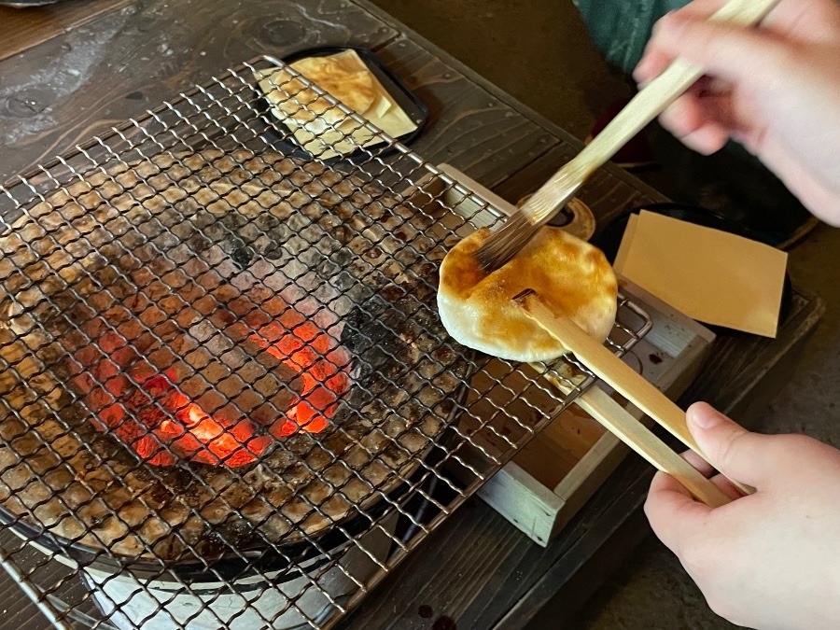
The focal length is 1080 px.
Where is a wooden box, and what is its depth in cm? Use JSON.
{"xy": [575, 431], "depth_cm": 74.4}
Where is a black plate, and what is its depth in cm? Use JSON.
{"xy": [693, 217], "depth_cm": 85.8}
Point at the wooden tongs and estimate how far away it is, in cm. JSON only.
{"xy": [631, 393], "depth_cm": 56.0}
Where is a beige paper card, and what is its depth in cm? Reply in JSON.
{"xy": [705, 273], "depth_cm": 82.2}
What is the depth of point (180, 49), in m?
0.937
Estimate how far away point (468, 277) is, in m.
0.610
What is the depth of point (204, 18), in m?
0.964
